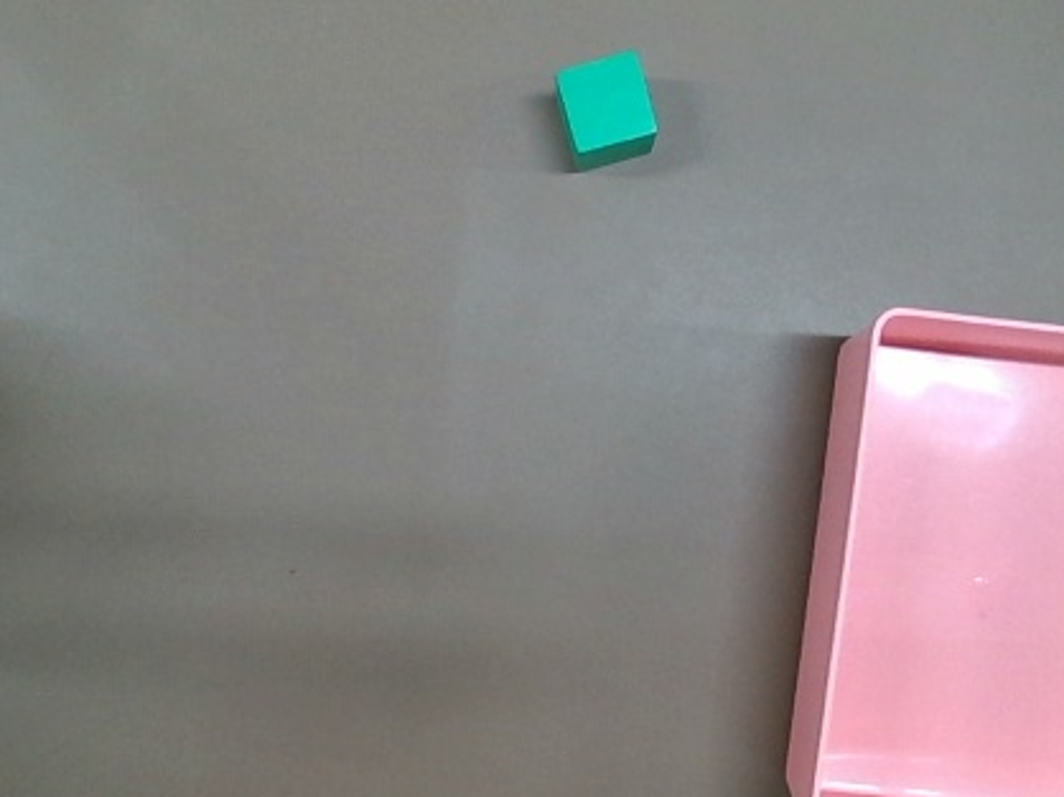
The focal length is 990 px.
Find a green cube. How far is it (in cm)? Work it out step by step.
Position in the image: (607, 108)
Edges: (565, 121), (649, 100)
Size in pixels = sqrt((649 - 565)^2 + (121 - 100)^2) = 87 px
Actual size: about 5.0 cm
Distance from the camera = focal length * actual size / size in pixels = 990 * 5.0 / 87 = 56.9 cm
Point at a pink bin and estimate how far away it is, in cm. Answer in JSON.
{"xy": [1055, 500], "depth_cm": 64.2}
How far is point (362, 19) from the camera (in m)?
0.61
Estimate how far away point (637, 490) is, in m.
0.64
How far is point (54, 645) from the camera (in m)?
0.65
